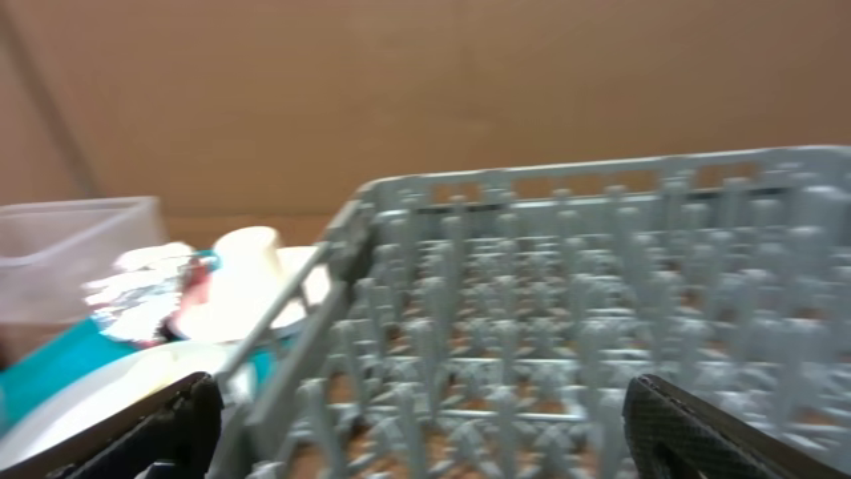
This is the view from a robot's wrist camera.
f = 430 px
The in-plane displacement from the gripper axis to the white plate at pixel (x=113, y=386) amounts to 10.8 inches to the left and 8.1 inches down.
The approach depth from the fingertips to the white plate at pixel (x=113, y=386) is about 8.5 inches.
